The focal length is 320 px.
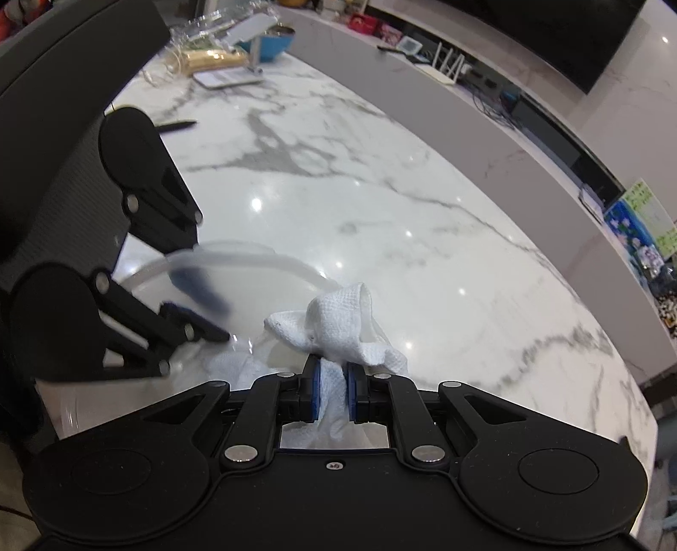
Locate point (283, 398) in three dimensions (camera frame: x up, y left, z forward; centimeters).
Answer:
(-3.5, 1.6, 8.6)

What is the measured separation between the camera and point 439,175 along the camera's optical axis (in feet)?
1.26

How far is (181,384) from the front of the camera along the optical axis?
0.512ft

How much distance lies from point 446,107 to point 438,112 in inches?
1.67

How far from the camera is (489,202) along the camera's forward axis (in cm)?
39.4

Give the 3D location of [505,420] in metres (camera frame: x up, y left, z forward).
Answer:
(-0.036, -0.041, 0.065)

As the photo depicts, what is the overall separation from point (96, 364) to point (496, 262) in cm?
35.0

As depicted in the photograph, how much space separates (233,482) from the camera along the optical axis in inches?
1.84

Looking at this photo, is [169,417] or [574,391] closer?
[169,417]

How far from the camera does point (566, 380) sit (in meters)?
0.26

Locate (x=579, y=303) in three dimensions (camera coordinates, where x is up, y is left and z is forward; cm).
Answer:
(-3.5, -33.0, 34.5)

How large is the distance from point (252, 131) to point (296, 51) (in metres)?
1.52

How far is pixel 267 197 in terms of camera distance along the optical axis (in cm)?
26.2

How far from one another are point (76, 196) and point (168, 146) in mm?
225

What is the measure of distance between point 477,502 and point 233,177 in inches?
11.08

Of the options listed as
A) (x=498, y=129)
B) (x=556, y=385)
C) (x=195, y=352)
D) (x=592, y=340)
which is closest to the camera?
(x=195, y=352)

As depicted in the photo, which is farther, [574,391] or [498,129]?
[498,129]

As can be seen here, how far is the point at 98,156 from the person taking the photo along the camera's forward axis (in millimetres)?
85

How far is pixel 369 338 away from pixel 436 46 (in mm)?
1537

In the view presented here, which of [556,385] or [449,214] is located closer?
[556,385]

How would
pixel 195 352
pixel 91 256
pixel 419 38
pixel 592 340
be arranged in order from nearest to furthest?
1. pixel 91 256
2. pixel 195 352
3. pixel 592 340
4. pixel 419 38

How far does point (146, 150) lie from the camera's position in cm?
11.1

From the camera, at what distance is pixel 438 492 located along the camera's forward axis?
0.144ft
